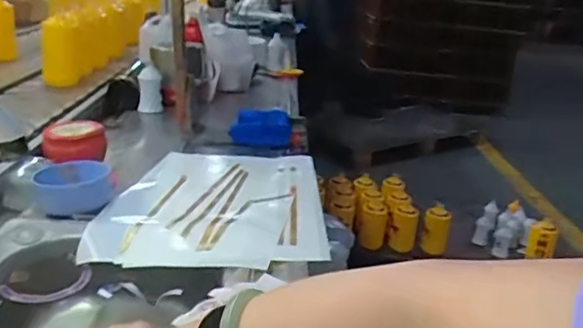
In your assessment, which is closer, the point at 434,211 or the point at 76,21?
the point at 76,21

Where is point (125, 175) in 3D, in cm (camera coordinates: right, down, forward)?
(-35.1, 2.5, 117.2)

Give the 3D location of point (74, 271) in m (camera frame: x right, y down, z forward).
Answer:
(-0.288, 0.142, 0.737)

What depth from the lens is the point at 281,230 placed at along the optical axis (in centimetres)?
78.3

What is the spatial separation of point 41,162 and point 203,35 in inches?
29.35

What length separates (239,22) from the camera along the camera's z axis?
275.4cm

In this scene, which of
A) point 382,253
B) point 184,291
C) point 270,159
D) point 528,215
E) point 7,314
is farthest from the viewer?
point 528,215

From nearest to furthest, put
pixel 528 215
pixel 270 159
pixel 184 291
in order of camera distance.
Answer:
pixel 184 291, pixel 270 159, pixel 528 215

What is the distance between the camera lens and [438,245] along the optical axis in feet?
6.834

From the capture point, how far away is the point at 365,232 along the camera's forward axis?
2.014 m

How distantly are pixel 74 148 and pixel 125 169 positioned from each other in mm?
222

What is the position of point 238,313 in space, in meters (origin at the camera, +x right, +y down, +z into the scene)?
(-0.037, 0.103, 0.382)

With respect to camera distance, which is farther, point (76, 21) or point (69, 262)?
point (76, 21)

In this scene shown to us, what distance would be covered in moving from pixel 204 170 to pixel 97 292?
40.6cm

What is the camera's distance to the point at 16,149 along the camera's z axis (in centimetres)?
47.5

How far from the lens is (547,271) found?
0.286 m

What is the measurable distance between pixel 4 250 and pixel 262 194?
15.52 inches

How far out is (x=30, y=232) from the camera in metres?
0.765

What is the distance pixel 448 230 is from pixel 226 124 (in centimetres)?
110.9

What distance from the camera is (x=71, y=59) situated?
4.924 feet

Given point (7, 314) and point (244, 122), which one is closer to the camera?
point (7, 314)

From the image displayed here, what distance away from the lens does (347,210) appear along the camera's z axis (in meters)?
2.000

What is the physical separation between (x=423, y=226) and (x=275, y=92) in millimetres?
826
